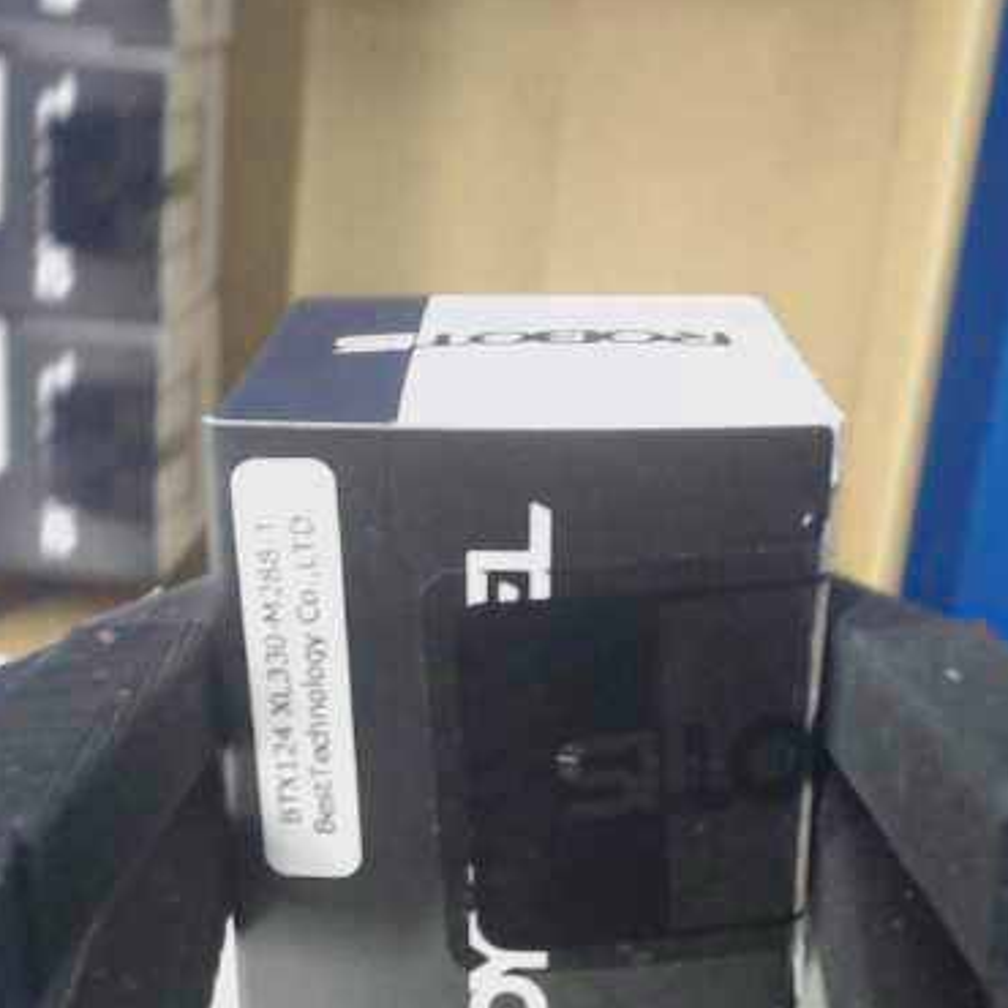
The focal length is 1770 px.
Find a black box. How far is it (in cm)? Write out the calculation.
Pixel: (448, 497)
Endpoints: (235, 694), (813, 694)
Apparent span = 813 - 235 = 578 px
Actual span ≈ 4.5 cm
Depth = focal length × actual span / apparent span = 1770 × 4.5 / 578 = 13.8 cm
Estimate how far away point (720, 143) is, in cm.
42.1
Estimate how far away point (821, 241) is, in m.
0.427
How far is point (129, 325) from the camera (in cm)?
39.6
